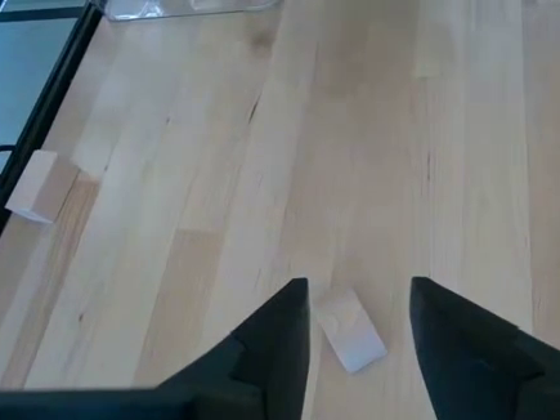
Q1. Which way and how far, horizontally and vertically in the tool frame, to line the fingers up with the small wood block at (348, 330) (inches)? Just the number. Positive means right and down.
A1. 0.2, 4.1

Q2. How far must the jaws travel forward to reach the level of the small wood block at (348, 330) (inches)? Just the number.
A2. 5.5

